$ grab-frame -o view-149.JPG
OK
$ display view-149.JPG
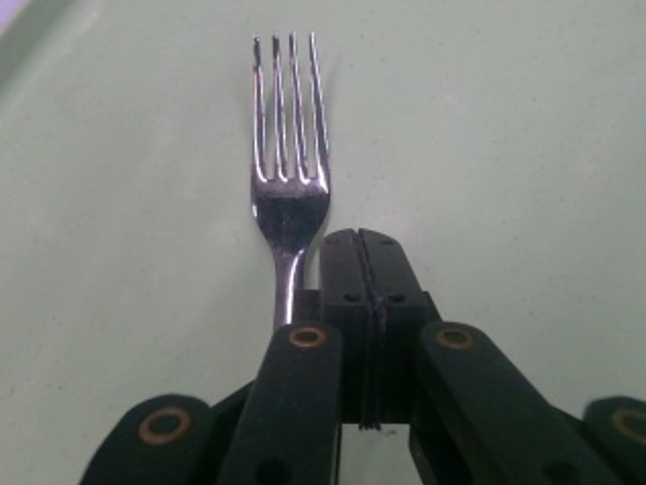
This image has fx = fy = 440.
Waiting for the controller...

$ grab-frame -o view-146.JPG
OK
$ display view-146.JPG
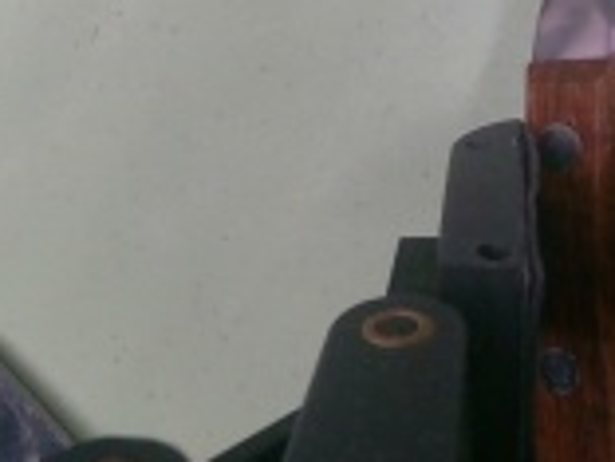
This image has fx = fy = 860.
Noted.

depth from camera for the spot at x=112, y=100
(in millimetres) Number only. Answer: 143
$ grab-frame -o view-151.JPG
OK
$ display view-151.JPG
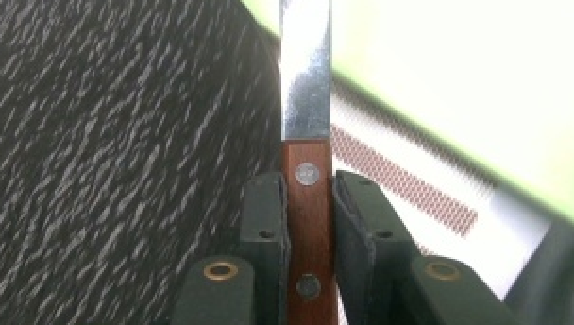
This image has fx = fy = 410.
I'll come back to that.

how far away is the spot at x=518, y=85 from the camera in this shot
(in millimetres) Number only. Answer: 169
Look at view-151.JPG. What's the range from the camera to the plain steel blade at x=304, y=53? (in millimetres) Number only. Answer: 105
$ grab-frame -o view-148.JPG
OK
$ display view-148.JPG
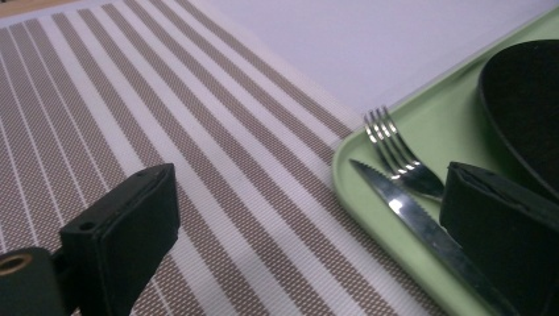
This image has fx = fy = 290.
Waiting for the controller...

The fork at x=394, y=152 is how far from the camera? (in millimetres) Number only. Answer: 182
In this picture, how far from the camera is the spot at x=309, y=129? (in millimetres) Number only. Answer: 199
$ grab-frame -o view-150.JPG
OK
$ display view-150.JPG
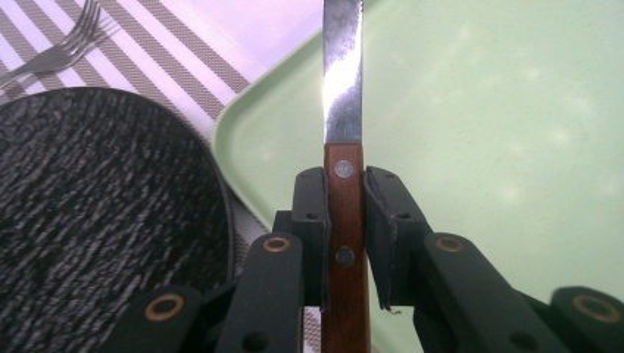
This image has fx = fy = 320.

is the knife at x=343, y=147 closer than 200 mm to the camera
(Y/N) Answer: Y
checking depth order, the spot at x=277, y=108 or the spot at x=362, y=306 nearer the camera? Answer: spot at x=362, y=306
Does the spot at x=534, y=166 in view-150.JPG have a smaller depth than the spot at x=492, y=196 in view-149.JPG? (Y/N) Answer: N
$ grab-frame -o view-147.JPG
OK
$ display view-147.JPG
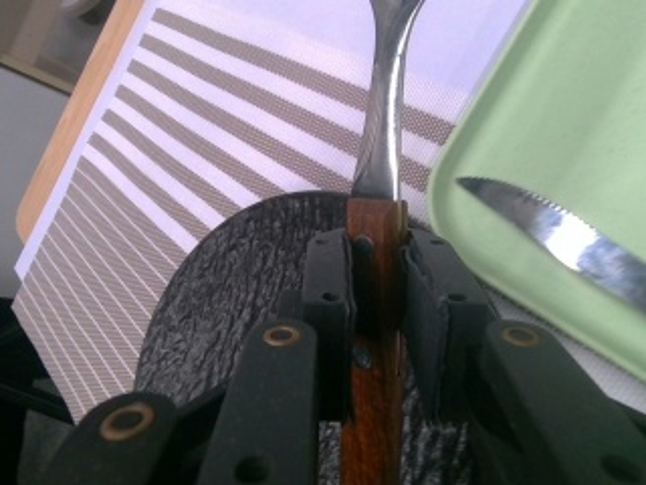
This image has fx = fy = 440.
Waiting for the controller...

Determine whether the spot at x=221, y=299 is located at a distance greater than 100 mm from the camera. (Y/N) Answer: Y
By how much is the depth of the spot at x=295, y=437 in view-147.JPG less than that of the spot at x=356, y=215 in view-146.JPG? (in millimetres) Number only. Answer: 77
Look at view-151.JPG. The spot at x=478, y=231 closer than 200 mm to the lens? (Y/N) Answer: Y
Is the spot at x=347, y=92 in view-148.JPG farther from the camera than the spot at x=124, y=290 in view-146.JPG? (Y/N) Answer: Y
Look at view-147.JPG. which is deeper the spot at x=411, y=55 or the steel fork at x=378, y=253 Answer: spot at x=411, y=55
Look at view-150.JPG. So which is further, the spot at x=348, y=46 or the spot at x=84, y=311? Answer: spot at x=84, y=311
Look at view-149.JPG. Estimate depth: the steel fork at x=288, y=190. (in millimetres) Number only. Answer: 137
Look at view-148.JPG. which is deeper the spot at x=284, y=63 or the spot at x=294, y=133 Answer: spot at x=284, y=63
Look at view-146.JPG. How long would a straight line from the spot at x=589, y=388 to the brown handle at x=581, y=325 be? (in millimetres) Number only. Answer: 7
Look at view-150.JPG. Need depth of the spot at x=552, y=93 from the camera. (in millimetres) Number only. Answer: 186
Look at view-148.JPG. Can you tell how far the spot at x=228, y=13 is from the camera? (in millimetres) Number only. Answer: 299
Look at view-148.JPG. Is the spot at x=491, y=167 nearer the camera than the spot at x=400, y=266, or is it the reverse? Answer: spot at x=400, y=266
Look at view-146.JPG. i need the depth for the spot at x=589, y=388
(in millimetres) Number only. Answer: 89
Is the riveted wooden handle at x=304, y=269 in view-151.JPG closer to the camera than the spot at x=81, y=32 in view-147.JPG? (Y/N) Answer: Y
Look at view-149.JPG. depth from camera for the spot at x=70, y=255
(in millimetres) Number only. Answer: 133
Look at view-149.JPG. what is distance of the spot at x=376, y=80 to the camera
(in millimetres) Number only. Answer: 148
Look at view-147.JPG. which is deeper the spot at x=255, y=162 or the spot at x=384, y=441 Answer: spot at x=255, y=162
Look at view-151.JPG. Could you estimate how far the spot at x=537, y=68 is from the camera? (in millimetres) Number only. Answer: 171
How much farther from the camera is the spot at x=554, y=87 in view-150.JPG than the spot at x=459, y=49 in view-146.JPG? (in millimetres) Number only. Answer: 68
